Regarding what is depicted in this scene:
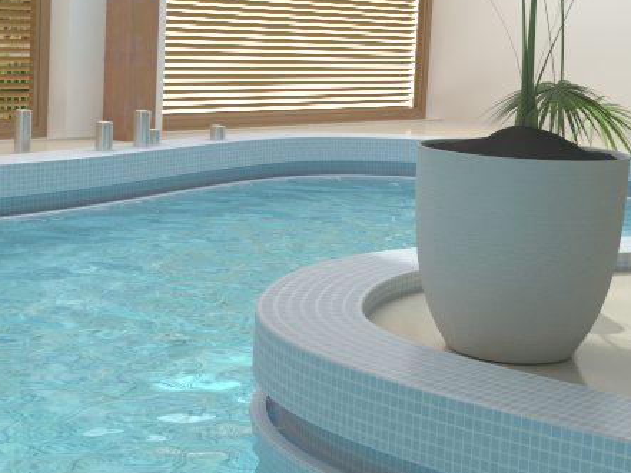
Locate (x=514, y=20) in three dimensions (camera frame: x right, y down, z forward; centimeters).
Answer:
(209, -227, 1329)

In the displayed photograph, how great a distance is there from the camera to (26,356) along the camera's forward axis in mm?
4654

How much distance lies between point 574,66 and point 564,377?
9558 millimetres

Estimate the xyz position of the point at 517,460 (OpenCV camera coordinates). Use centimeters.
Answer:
(50, 55, 317)

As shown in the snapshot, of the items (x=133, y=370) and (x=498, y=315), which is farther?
(x=133, y=370)

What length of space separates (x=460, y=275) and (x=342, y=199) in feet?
17.8

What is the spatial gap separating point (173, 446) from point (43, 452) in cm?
38

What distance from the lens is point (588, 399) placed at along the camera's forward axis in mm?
3307

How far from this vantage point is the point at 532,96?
397 cm

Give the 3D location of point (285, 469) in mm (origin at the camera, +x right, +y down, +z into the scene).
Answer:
(-86, 661, 3649)

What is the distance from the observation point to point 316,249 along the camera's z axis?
7152 mm

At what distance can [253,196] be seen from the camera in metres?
9.13

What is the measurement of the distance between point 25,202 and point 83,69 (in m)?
2.31

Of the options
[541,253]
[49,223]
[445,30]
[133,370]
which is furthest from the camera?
[445,30]

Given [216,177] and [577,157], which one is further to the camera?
[216,177]

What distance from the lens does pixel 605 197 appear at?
3773 millimetres

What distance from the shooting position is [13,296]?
5.60 metres

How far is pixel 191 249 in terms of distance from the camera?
695 centimetres

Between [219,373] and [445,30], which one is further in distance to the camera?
[445,30]

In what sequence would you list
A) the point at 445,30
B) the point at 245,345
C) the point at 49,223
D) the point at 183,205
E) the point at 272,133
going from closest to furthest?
the point at 245,345 < the point at 49,223 < the point at 183,205 < the point at 272,133 < the point at 445,30

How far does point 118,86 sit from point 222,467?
6715 millimetres

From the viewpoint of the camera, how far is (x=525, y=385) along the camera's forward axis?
341 centimetres

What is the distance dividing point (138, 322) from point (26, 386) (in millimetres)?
1007
